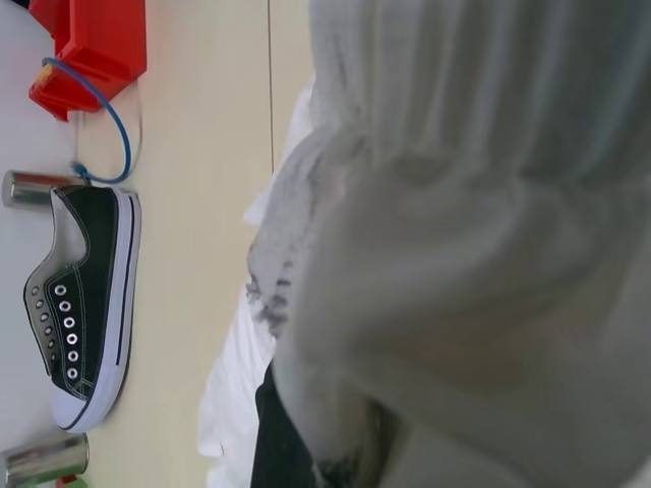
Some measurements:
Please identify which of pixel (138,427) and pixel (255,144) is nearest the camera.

pixel (255,144)

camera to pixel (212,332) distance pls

32.3 centimetres

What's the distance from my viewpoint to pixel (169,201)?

39.0 centimetres

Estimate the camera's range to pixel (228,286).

31.3 centimetres

